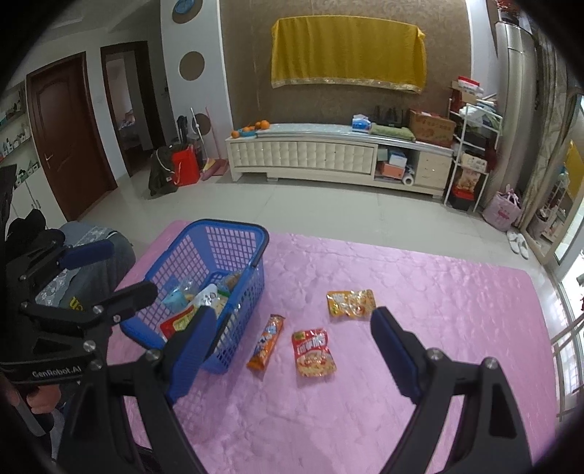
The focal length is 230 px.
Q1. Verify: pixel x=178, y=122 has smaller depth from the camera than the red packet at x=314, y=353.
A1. No

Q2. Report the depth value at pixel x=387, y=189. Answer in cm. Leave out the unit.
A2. 149.6

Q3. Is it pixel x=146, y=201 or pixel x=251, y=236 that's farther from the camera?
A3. pixel x=146, y=201

